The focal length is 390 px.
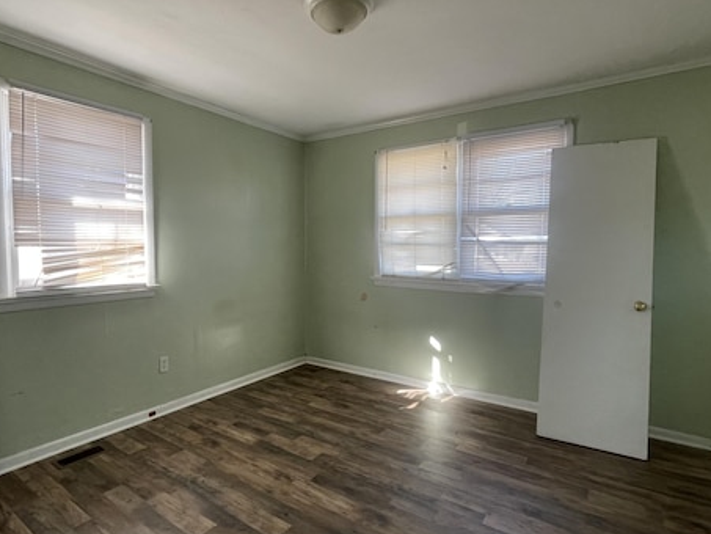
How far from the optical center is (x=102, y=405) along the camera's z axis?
259 cm

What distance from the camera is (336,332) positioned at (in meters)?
4.27

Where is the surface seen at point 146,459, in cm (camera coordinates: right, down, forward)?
(-132, 121, 233)

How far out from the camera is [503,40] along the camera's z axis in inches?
93.3

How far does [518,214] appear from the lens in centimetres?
327

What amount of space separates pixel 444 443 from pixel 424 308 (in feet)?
4.33

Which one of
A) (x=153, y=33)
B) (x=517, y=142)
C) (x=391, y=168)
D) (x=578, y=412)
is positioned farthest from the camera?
(x=391, y=168)

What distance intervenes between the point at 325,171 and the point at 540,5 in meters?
2.56

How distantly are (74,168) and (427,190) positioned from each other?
9.15 ft

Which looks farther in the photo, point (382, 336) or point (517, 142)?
point (382, 336)

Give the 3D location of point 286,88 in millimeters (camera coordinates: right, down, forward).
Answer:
(-550, -1372, 3006)

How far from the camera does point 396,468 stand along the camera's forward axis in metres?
2.35

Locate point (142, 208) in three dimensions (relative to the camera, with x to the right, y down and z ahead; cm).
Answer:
(-161, -44, 281)

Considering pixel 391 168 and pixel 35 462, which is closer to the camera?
pixel 35 462

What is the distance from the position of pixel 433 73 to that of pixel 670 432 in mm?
2977

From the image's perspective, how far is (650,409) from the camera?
2909 millimetres

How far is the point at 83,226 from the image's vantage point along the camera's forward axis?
8.11 feet

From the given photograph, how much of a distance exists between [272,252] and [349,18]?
2483mm

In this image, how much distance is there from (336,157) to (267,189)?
2.71 feet

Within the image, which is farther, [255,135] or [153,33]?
[255,135]

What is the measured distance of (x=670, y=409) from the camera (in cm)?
284

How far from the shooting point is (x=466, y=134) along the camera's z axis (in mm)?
3453

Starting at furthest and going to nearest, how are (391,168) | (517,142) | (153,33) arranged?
1. (391,168)
2. (517,142)
3. (153,33)
